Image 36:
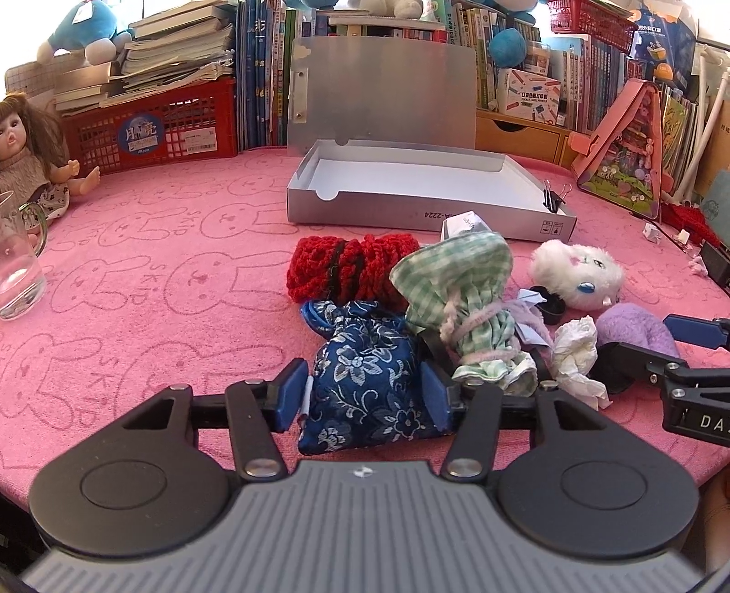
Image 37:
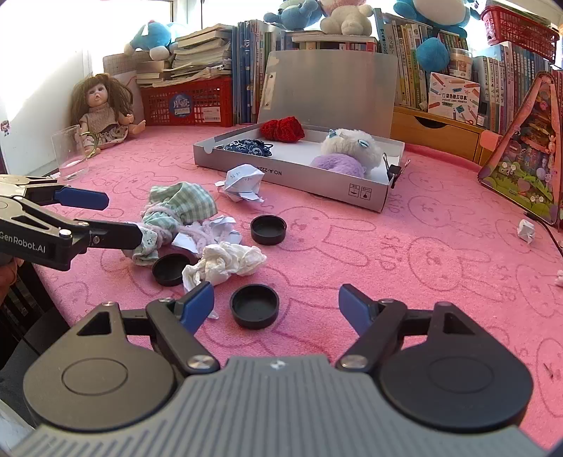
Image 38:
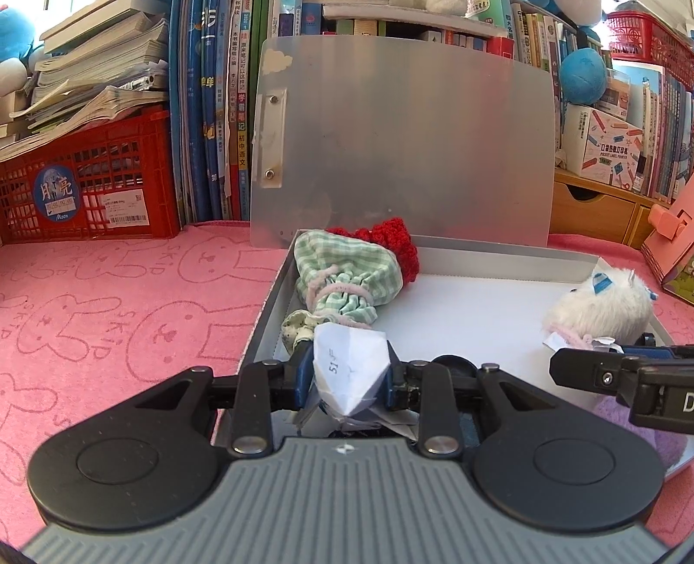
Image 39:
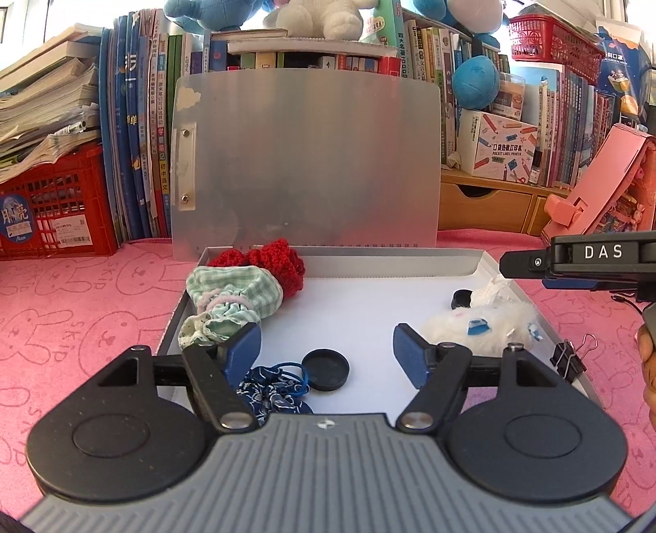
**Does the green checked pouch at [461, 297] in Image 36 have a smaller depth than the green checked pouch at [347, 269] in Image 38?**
yes

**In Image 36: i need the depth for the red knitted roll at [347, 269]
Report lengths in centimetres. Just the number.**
20.2

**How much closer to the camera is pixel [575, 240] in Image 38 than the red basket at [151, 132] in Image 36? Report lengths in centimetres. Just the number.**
13.5

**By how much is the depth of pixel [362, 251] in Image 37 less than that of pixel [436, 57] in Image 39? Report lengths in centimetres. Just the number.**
12.4

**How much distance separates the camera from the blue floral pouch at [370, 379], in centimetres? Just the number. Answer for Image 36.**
13.2

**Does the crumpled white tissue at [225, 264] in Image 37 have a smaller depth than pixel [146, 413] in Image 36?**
no

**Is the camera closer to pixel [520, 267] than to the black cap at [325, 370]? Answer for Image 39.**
yes

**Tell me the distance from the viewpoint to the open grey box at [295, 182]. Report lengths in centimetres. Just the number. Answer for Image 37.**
32.2

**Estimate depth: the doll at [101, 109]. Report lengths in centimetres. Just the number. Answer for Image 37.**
55.1

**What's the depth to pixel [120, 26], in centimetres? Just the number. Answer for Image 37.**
57.5

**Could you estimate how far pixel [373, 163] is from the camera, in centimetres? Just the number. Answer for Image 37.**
33.4

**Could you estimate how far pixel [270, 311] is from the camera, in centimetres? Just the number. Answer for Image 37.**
16.9

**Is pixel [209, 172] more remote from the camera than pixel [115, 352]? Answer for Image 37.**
yes

